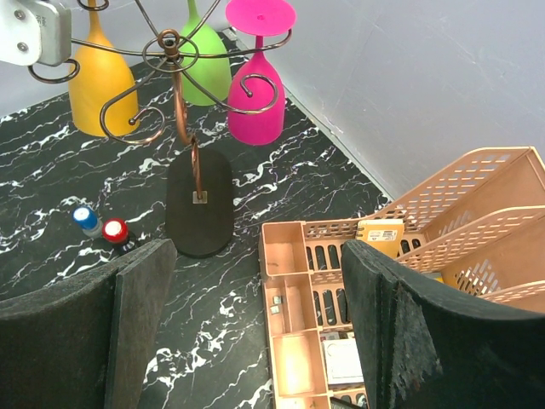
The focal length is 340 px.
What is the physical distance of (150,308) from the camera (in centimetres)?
12.4

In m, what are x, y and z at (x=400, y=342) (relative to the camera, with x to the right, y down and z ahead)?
(0.034, 0.036, 0.089)

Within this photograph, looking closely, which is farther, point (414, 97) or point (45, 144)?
point (45, 144)

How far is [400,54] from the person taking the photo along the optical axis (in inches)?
21.07

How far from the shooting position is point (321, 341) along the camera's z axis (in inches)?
19.52

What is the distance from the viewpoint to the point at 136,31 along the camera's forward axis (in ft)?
2.438

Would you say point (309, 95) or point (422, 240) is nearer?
point (422, 240)

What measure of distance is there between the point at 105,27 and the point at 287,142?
451mm

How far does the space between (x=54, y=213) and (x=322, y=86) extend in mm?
569

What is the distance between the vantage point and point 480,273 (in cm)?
49.6

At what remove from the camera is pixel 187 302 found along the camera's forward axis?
0.541m

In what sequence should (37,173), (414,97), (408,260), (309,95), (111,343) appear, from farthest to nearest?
(309,95), (37,173), (414,97), (408,260), (111,343)

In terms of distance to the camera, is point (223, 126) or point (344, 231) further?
point (223, 126)

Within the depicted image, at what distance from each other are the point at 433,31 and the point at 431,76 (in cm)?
6.3

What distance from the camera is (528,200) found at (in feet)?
1.350

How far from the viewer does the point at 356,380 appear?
44.0 cm

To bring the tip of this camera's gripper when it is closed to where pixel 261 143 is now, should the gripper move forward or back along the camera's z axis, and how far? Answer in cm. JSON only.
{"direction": "forward", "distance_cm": 32.5}

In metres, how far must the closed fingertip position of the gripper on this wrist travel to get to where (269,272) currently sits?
0.433

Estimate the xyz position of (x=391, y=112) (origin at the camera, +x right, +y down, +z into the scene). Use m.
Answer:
(0.214, -0.171, 0.604)

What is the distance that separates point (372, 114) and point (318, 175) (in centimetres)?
15.5

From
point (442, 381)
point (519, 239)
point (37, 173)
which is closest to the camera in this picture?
point (442, 381)

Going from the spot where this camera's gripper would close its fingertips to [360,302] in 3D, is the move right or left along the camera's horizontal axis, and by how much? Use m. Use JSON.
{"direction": "right", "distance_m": 0.041}

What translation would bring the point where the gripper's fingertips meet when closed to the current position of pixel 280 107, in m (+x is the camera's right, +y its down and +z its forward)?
(0.018, -0.149, 0.295)

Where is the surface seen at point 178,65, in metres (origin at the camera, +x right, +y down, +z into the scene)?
(-0.097, -0.146, 0.342)

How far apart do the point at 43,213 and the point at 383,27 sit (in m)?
0.655

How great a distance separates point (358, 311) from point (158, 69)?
0.310 metres

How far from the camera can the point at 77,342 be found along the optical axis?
0.248 ft
